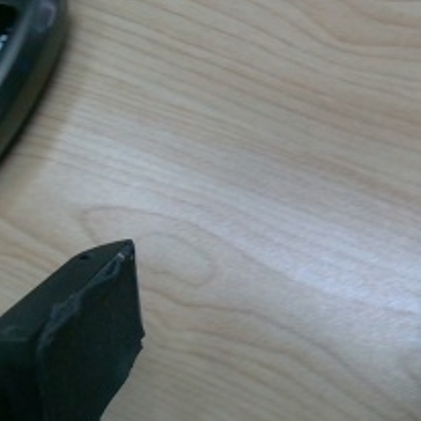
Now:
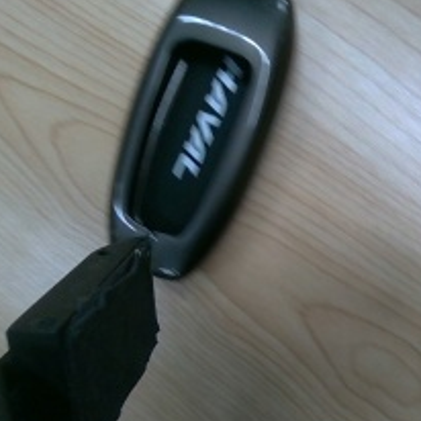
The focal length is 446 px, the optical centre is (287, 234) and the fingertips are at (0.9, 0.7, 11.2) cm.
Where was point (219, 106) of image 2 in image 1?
out of view
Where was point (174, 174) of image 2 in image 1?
out of view
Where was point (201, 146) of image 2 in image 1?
out of view
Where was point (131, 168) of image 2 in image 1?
out of view
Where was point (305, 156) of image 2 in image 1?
[83, 93]
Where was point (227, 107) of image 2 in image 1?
out of view
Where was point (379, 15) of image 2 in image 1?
out of view
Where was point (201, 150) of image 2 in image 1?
out of view
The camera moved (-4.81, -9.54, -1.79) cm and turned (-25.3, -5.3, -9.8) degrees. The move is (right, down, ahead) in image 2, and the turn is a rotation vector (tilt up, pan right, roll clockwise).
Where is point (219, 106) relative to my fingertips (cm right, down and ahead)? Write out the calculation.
In image 1: out of view, so can't triangulate
Depth by eye: about 12.8 cm
Right of the camera = (x - centre x) * depth / focal length = (219 - 287) * 12.8 / 446 = -2.0 cm
Down from the camera = (y - centre y) * depth / focal length = (106 - 234) * 12.8 / 446 = -3.7 cm
Offset = (right, down, depth) - fingertips = (-2.0, -3.7, 12.8) - (0.9, 0.7, 11.2) = (-2.9, -4.4, 1.6) cm
Would the fingertips close on that exact spot? no
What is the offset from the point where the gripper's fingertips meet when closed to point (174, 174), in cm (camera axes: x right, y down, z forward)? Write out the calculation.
In image 1: out of view, so can't triangulate
Depth by eye: about 13.1 cm
Right of the camera = (x - centre x) * depth / focal length = (174 - 287) * 13.1 / 446 = -3.3 cm
Down from the camera = (y - centre y) * depth / focal length = (174 - 234) * 13.1 / 446 = -1.8 cm
Offset = (right, down, depth) - fingertips = (-3.3, -1.8, 13.1) - (0.9, 0.7, 11.2) = (-4.2, -2.5, 1.9) cm
Would the fingertips close on that exact spot? no
